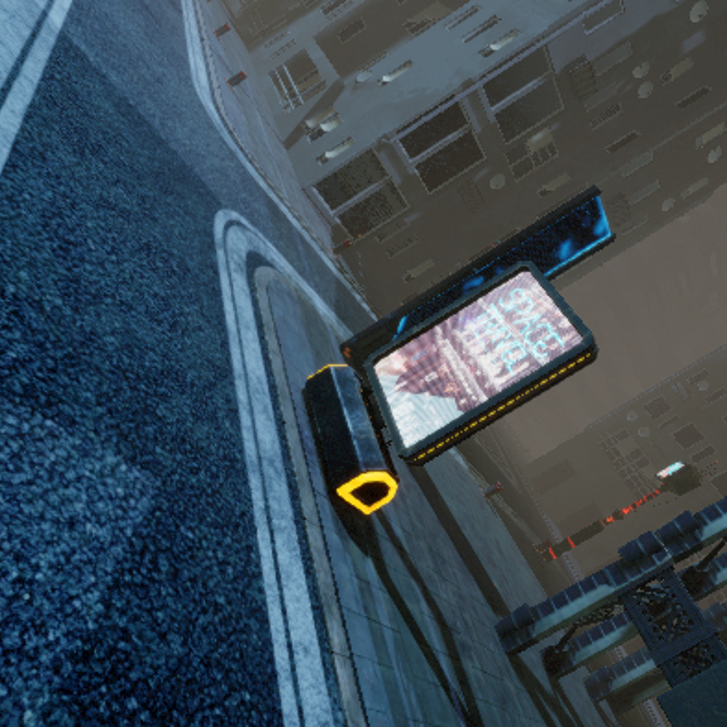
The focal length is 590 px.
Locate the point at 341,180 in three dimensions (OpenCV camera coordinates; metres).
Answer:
(-0.65, -5.79, 18.12)

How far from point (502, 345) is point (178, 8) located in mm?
40349

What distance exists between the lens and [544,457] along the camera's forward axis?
1419 inches

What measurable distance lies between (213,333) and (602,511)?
31303 mm

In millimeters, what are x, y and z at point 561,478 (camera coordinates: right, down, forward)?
(11785, 6603, 34978)

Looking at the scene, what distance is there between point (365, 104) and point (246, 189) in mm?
9135

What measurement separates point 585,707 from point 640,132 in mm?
18076

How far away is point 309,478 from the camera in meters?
6.67

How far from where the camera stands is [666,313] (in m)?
52.8

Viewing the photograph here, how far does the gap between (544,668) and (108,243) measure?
1081 centimetres

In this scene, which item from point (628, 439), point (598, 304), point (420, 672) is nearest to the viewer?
point (420, 672)

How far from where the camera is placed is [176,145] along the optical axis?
9.01m

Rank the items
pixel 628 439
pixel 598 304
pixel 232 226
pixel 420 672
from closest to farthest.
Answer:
pixel 420 672 < pixel 232 226 < pixel 628 439 < pixel 598 304

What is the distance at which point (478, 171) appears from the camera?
741 inches

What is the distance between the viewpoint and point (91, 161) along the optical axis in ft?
20.1

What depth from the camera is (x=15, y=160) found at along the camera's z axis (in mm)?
4901

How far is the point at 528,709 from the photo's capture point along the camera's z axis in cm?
920

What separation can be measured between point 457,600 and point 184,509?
19.0 ft

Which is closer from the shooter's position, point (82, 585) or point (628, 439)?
point (82, 585)

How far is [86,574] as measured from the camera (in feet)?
11.3

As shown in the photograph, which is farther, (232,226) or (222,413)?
(232,226)

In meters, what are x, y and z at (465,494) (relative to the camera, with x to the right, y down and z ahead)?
(2.44, 3.00, 14.14)

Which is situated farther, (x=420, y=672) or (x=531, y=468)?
(x=531, y=468)
